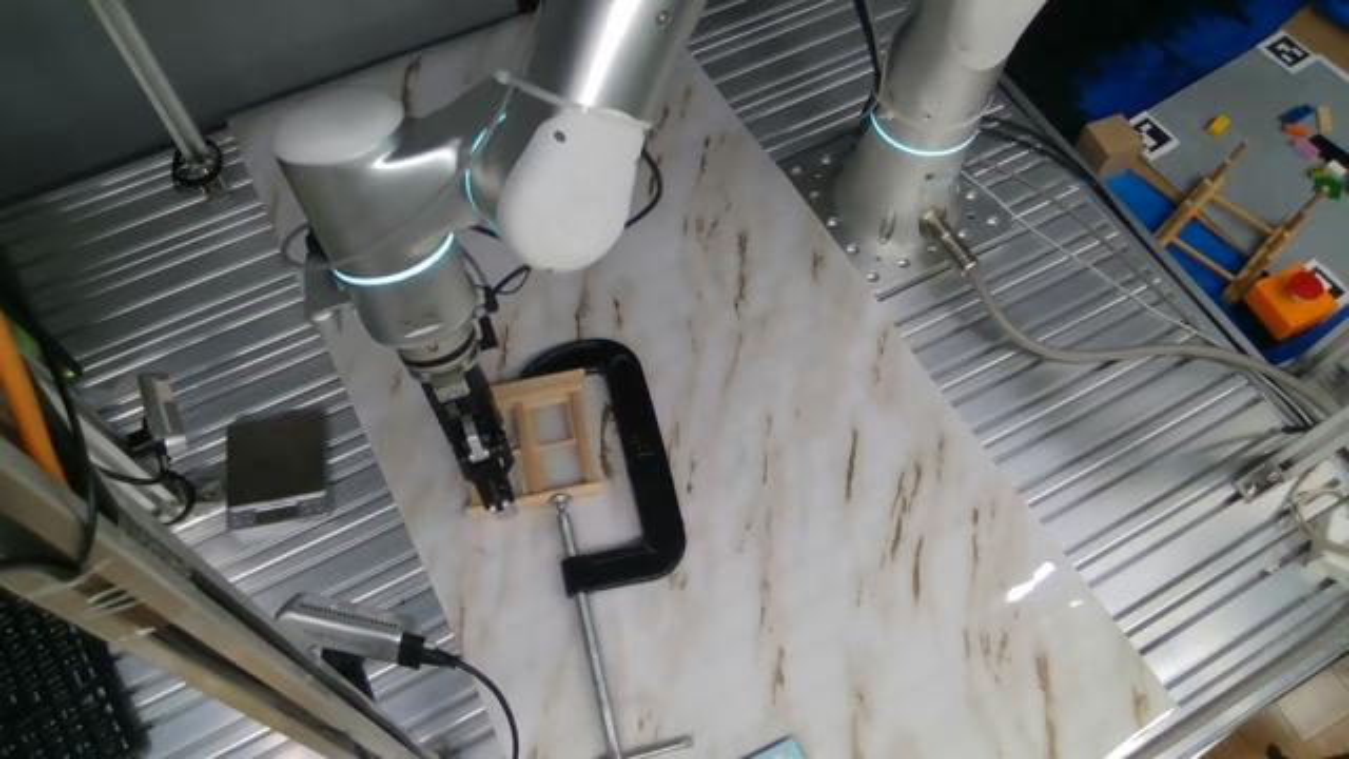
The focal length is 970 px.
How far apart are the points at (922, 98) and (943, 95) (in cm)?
2.2
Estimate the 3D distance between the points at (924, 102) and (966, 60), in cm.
7.0
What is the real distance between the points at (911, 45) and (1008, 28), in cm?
9.6
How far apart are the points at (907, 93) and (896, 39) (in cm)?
5.7
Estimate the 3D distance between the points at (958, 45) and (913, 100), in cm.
9.1
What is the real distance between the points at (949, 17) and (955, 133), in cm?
16.6
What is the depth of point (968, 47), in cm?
93.4
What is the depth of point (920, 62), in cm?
98.1
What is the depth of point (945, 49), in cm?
95.0
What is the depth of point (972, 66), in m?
0.96
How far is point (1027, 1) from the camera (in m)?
0.90
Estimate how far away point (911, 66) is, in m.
0.99
